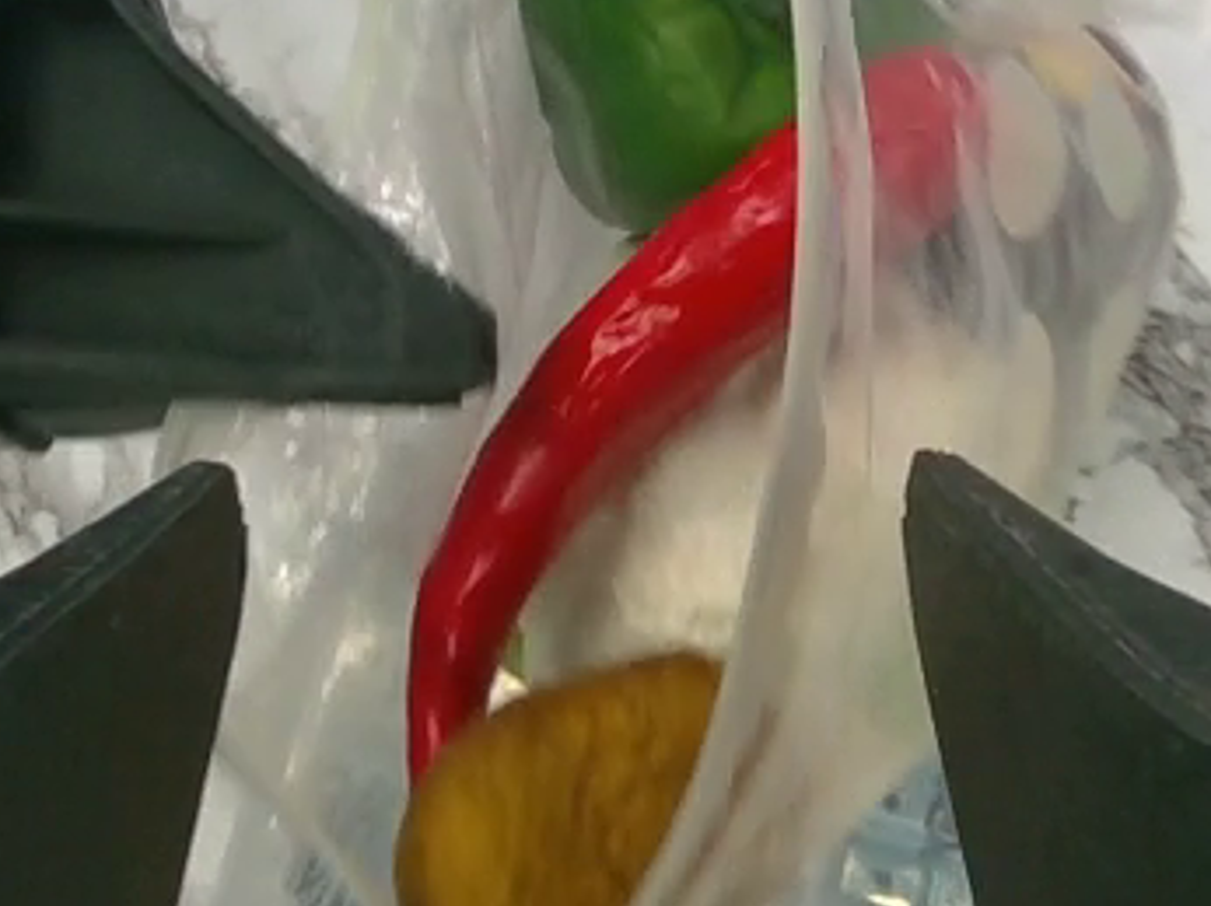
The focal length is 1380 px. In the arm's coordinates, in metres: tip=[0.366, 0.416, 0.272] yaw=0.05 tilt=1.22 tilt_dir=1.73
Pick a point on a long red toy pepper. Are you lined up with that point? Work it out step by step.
Long red toy pepper: at (680, 316)
Going straight down, the gripper lands at: (711, 573)
Gap right in the picture ≈ 0.002 m
Gap up in the picture ≈ 0.034 m
Picture right, in the arm's axes = (cos(yaw), sin(yaw)) = (cos(0.05), sin(0.05)) = (0.999, 0.050)
Picture up, in the arm's axes = (-sin(yaw), cos(yaw)) = (-0.050, 0.999)
Move = gap right × picture right + gap up × picture up = 0.002 × (0.999, 0.050) + 0.034 × (-0.050, 0.999) = (0.000, 0.034) m
Goal = tip + move = (0.366, 0.416) + (0.000, 0.034) = (0.366, 0.450) m
Distance to move = √(0.000² + 0.034²) = 0.034 m
Lined up (within 0.02 m)? 0.034 ≥ 0.02, so no
